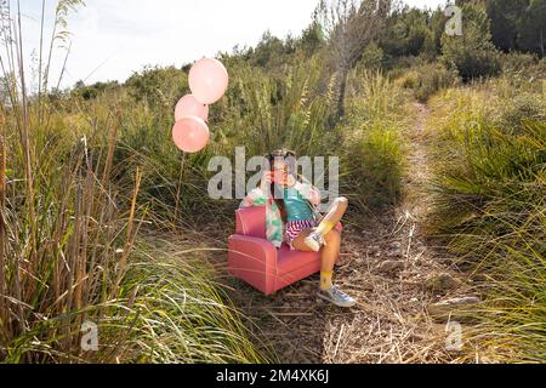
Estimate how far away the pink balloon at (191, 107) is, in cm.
381.4
